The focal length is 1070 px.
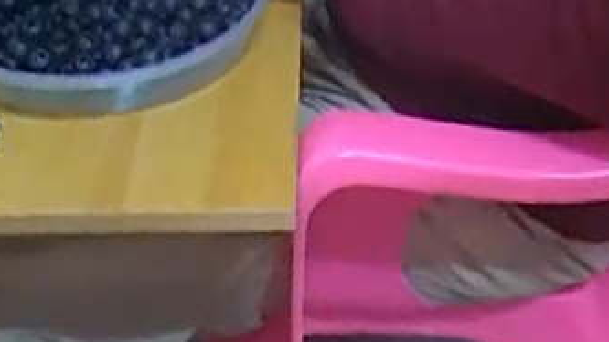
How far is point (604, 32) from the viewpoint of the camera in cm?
64.3

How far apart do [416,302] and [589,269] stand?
0.431ft

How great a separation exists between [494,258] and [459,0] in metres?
0.189

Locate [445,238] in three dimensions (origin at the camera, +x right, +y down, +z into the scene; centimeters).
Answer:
(9.8, 4.7, 74.2)

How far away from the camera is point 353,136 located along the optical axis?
2.112ft

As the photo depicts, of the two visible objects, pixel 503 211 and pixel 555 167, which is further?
pixel 503 211

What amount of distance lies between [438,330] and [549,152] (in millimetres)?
213

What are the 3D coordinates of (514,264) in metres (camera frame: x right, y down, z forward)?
(0.151, 0.067, 0.762)

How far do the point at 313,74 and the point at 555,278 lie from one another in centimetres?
23.4

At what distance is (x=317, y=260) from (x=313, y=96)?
12.1 centimetres

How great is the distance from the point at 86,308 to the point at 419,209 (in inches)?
9.17

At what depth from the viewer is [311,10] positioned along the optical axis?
2.768 feet

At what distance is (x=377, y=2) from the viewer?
0.729m

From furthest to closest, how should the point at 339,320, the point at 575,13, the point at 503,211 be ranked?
the point at 339,320 → the point at 503,211 → the point at 575,13

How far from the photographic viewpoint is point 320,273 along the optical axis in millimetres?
764

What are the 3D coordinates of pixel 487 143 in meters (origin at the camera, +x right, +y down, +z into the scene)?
(0.113, -0.017, 0.658)

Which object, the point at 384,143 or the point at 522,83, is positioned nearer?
the point at 384,143

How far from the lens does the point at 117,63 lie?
26.60 inches

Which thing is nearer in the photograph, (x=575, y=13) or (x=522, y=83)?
(x=575, y=13)

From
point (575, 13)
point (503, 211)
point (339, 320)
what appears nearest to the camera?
point (575, 13)

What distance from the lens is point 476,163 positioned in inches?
25.61

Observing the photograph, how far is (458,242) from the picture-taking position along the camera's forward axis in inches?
29.27

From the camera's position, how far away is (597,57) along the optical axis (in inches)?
26.72
